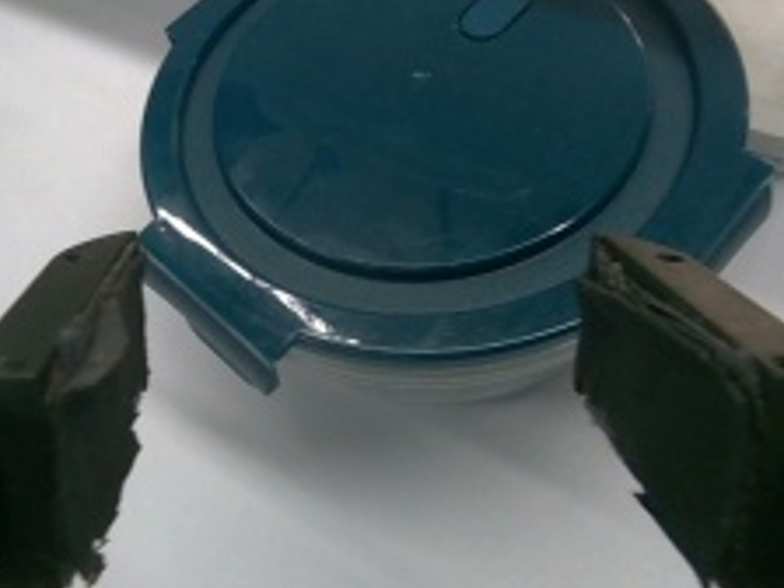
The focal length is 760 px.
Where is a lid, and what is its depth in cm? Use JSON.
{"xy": [446, 92], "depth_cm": 18.7}
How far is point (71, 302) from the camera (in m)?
0.08
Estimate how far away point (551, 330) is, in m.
0.15
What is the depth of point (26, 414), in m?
0.07
